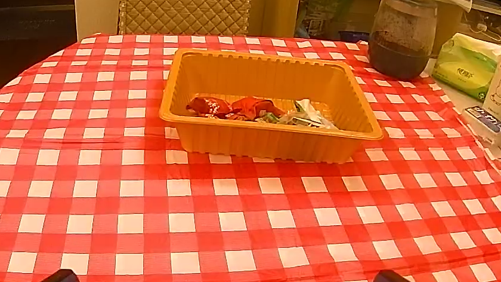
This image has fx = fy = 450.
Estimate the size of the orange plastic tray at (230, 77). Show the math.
Physical span: about 27.6 cm
Opposite edges: (163, 97), (374, 116)
Apparent span = sqrt((374 - 163)^2 + (116 - 97)^2) = 212 px
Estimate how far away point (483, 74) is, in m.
0.78
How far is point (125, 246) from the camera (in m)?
0.45
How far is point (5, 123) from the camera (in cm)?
59.1
